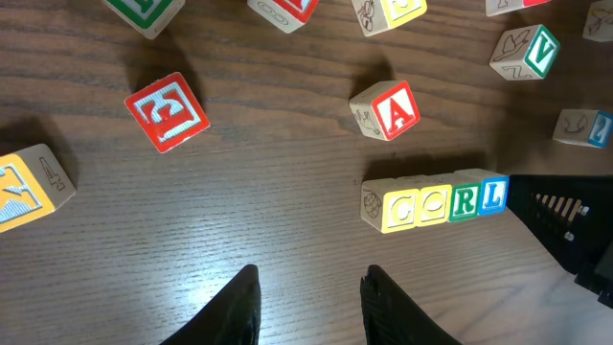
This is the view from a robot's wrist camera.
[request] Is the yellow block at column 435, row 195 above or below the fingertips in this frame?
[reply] above
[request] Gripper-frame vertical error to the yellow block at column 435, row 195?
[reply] down: 4.2 cm
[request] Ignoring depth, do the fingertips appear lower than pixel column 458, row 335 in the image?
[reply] no
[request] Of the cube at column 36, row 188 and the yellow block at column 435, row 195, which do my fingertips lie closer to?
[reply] cube
